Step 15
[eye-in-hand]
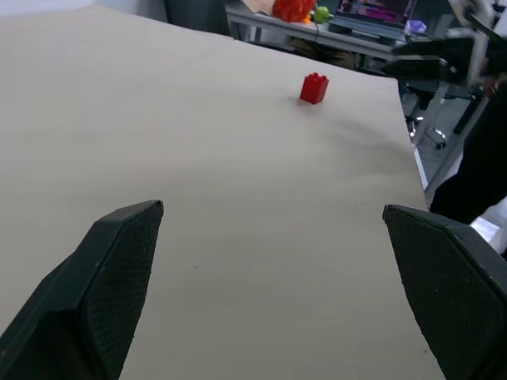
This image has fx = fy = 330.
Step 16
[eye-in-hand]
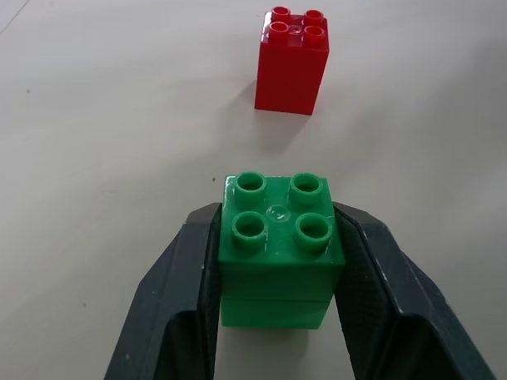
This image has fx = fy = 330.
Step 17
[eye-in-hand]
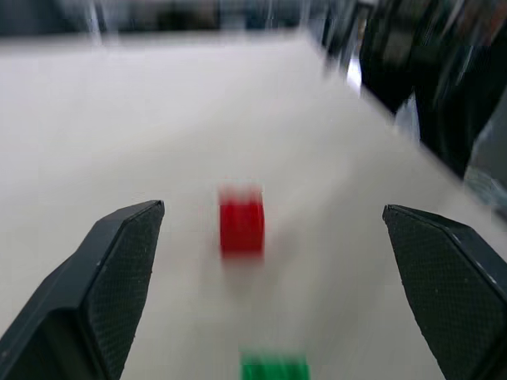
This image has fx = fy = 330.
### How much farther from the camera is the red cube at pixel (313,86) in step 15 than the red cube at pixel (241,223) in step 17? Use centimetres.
31.4 centimetres

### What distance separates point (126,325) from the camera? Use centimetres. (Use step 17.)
7.2 centimetres

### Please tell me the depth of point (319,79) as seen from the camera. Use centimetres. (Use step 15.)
52.8 centimetres

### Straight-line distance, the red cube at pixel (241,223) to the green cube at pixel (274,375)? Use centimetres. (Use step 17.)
10.0 centimetres

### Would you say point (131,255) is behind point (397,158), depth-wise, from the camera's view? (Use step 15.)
Nope

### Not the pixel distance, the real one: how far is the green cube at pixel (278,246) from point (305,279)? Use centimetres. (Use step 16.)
1.1 centimetres

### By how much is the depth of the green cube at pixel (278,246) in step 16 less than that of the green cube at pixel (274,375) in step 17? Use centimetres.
6.1 centimetres

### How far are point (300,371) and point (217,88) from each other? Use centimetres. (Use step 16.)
15.5 centimetres

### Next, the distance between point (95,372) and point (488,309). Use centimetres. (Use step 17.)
7.6 centimetres

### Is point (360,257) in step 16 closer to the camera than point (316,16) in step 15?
Yep

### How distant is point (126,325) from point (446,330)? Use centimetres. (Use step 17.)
7.0 centimetres

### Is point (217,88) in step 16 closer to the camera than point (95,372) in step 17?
Nope

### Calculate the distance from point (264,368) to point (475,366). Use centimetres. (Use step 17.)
10.0 centimetres

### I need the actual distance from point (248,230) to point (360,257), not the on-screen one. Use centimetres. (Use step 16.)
2.8 centimetres

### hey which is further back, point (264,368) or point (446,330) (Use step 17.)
Point (264,368)

